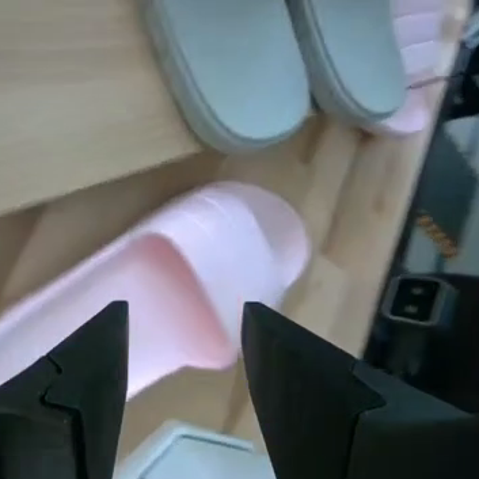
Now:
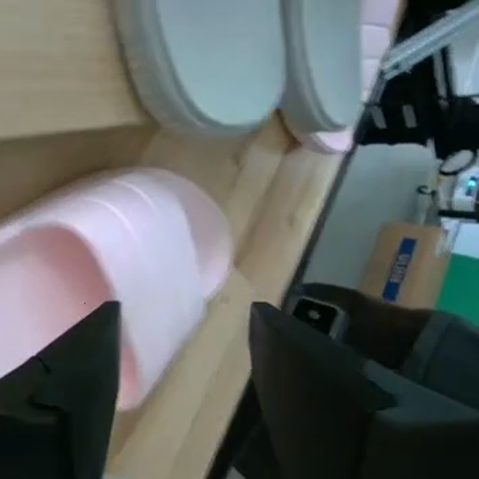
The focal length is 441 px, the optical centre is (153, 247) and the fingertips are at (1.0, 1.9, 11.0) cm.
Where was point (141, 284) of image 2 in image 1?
[222, 276]
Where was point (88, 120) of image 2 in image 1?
[159, 157]
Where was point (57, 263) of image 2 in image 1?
[159, 263]
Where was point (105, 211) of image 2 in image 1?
[186, 219]
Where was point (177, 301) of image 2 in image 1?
[254, 290]
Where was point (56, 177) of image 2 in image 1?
[154, 197]
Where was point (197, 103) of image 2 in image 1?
[233, 128]
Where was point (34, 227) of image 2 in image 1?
[136, 237]
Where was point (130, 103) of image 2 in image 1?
[189, 138]
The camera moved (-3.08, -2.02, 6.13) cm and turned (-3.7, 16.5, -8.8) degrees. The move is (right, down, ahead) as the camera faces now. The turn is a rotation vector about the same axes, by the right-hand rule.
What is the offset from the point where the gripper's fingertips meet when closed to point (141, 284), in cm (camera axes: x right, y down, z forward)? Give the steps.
Same point in image 1: (222, 276)
Lens distortion: small
Without the rotation = (222, 276) rotated by (3.7, -16.5, 8.8) degrees = (91, 248)
Disparity in x = 91 - 141 = -50 px
Pixels from centre = 91 - 153 = -62 px
Depth = (focal length * move right - pixels from centre * move ahead) / disparity = (441 * (-3.08) - (-62) * 6.13) / (-50) = (-1358.28 - (-380.06)) / (-50) = -978.22 / (-50) = 19.6 cm
Right of the camera = (x - centre x) * depth / focal length = (141 - 153) * 19.6 / 441 = -0.5 cm
Down from the camera = (y - centre y) * depth / focal length = (284 - 247) * 19.6 / 441 = 1.6 cm
Offset = (right, down, depth) - fingertips = (-0.5, 1.6, 19.6) - (1.0, 1.9, 11.0) = (-1.5, -0.3, 8.6) cm
Would closing now pinch that exact spot? no
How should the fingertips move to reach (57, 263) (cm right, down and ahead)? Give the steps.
Same point in image 1: (159, 263)
Lens distortion: small
Without the rotation = (159, 263) rotated by (3.7, -16.5, 8.8) degrees = (29, 225)
Disparity in y = 225 - 263 = -38 px
Pixels from centre = 225 - 247 = -22 px
Depth = (focal length * move down - pixels from centre * move ahead) / disparity = (441 * (-2.02) - (-22) * 6.13) / (-38) = (-890.82 - (-134.86)) / (-38) = -755.96 / (-38) = 19.9 cm
Right of the camera = (x - centre x) * depth / focal length = (57 - 153) * 19.9 / 441 = -4.3 cm
Down from the camera = (y - centre y) * depth / focal length = (263 - 247) * 19.9 / 441 = 0.7 cm
Offset = (right, down, depth) - fingertips = (-4.3, 0.7, 19.9) - (1.0, 1.9, 11.0) = (-5.3, -1.2, 8.9) cm
Would closing now pinch that exact spot? no
